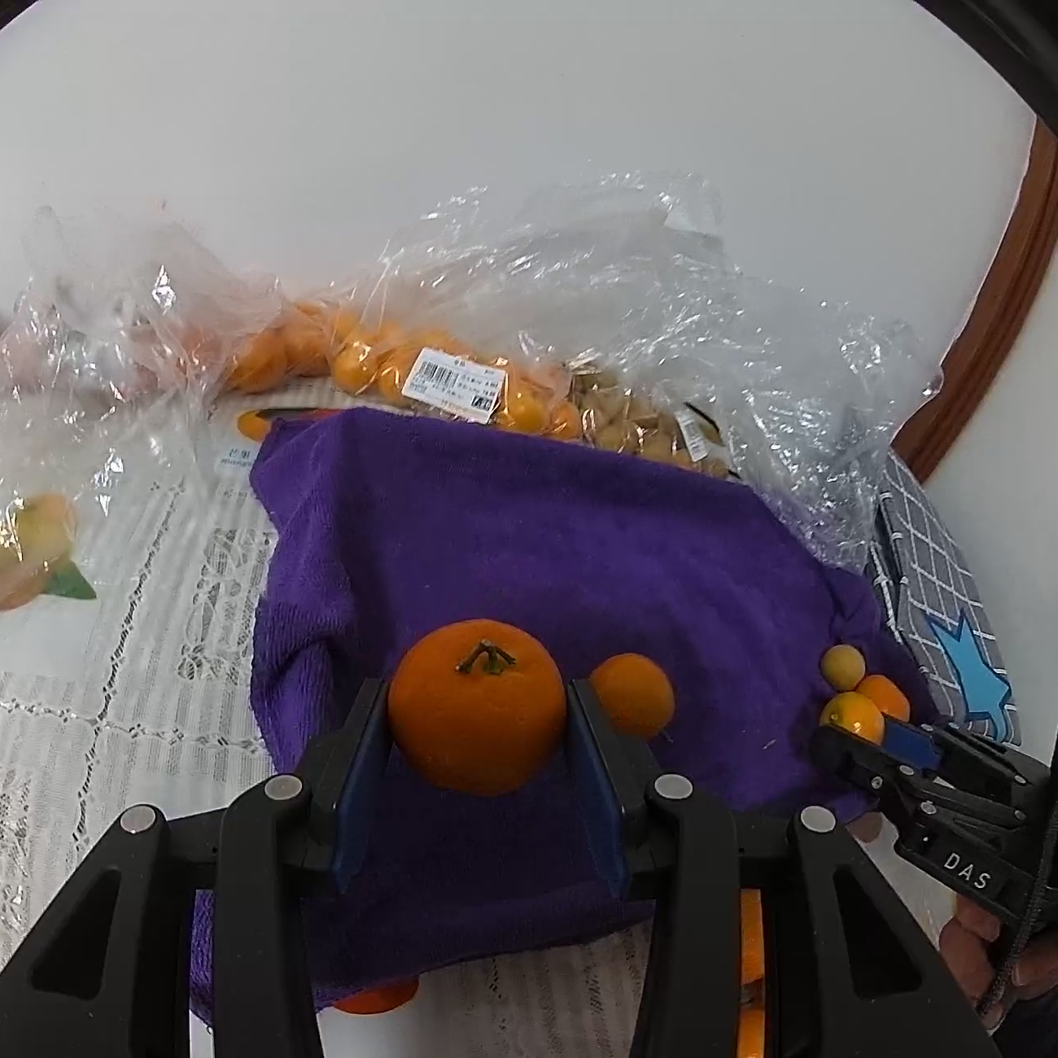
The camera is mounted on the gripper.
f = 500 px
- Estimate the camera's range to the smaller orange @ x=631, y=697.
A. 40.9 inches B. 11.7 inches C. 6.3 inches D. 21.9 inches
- C. 6.3 inches
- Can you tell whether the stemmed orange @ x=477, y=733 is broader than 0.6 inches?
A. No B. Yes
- B. Yes
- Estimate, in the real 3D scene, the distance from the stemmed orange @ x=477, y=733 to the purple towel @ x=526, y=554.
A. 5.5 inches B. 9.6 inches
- A. 5.5 inches
